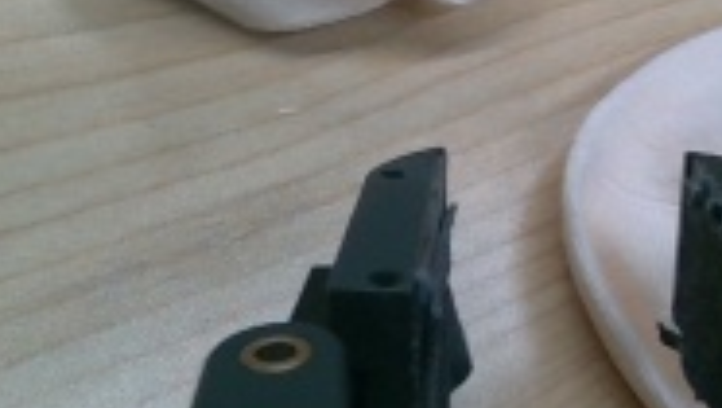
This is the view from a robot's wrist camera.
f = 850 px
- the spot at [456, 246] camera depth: 12.3 centimeters.
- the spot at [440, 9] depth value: 14.7 centimeters.
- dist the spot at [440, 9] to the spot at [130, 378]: 8.0 centimeters.
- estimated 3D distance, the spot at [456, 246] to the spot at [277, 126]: 3.2 centimeters.
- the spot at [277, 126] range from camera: 12.8 centimeters.
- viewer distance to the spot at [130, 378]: 10.5 centimeters.
